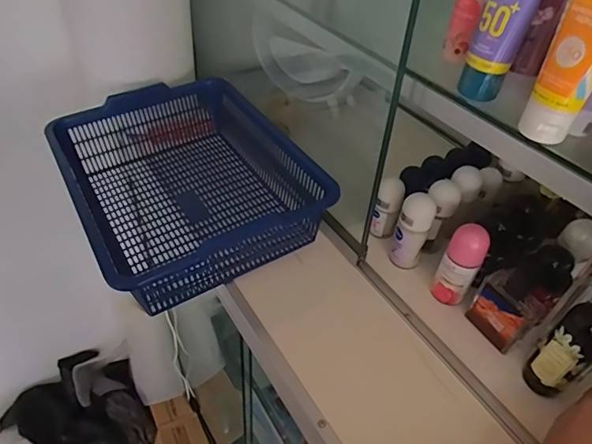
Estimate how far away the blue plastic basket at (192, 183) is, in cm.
59.3
